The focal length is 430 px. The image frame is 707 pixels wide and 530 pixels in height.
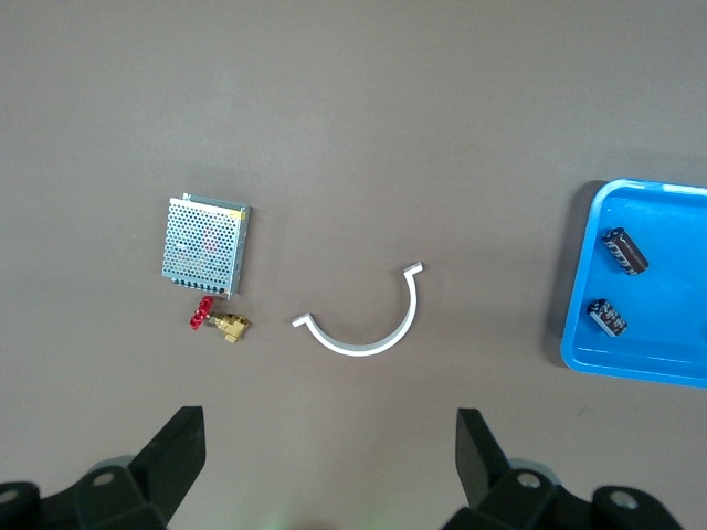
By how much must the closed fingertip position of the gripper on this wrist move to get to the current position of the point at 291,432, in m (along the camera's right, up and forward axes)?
(-0.092, -0.190, 0.497)

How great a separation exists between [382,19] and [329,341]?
0.435m

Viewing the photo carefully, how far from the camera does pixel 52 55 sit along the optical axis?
58.0 centimetres

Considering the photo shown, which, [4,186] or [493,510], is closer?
[493,510]

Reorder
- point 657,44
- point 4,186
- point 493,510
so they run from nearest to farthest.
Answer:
point 493,510
point 657,44
point 4,186

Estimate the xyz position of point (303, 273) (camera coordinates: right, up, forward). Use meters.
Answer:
(-0.077, -0.005, 0.614)

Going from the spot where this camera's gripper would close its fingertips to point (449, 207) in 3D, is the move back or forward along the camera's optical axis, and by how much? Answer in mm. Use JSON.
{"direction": "forward", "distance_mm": 420}

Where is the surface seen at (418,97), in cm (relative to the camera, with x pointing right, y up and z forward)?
(8.0, 22.6, 56.1)

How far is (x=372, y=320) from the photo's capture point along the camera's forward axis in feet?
2.036

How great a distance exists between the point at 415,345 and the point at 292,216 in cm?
25.6

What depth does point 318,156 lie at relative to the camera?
58.3cm

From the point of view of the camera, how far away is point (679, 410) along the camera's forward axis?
0.618 meters

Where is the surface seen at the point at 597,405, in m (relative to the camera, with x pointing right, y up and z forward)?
(0.353, -0.200, 0.624)

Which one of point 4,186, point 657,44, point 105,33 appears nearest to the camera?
point 657,44

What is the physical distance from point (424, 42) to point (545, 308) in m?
0.395

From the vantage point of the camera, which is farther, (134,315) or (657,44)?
(134,315)

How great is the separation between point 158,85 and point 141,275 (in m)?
0.269

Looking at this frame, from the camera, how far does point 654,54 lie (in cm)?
53.4

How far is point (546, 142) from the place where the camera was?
1.842 ft

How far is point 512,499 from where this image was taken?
3.83 inches

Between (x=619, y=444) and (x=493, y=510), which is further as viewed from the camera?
(x=619, y=444)

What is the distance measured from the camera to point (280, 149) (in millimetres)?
585

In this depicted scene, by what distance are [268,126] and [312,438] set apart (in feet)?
1.532

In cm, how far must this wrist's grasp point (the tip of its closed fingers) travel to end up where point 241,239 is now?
46.1

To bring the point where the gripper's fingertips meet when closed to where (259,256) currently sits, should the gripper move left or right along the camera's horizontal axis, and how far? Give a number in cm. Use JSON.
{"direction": "left", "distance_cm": 13.0}

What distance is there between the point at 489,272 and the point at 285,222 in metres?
0.294

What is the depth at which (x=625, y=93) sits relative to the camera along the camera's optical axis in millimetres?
545
